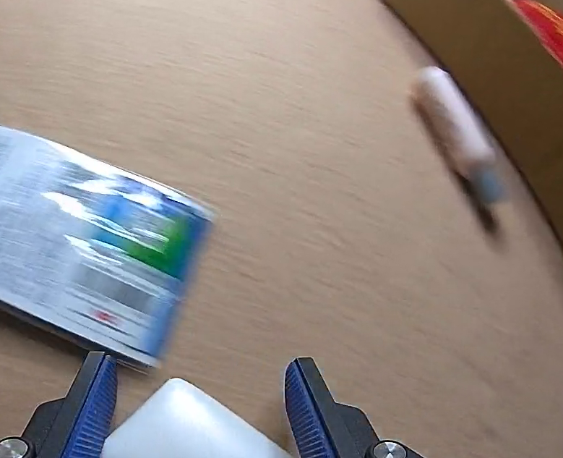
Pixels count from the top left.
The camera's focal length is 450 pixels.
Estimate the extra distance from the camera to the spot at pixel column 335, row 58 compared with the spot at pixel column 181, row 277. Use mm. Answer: That's about 78 millimeters.
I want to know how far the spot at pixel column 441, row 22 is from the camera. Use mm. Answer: I'd say 232 millimeters.
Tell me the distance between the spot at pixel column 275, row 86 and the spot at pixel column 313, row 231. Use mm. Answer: 70 millimeters
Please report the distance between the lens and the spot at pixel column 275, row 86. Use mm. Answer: Depth: 189 millimeters.
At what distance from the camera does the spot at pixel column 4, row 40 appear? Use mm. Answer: About 153 millimeters from the camera.
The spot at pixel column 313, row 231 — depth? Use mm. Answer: That's 164 millimeters.
